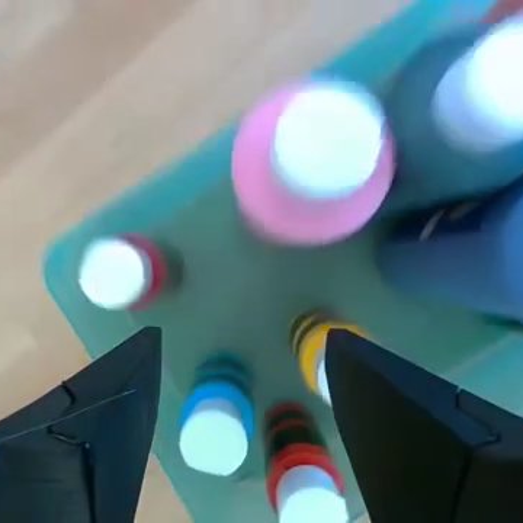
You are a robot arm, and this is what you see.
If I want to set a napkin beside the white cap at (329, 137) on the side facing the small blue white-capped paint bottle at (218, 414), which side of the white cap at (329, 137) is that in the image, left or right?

Left

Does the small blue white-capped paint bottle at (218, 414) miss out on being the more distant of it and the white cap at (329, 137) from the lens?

No

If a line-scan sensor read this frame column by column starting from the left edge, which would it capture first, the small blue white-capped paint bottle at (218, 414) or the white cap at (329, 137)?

The small blue white-capped paint bottle

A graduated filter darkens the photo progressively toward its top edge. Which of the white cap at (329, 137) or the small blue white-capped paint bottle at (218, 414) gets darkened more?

The white cap

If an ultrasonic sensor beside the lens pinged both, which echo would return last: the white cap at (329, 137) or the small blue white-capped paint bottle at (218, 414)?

The small blue white-capped paint bottle

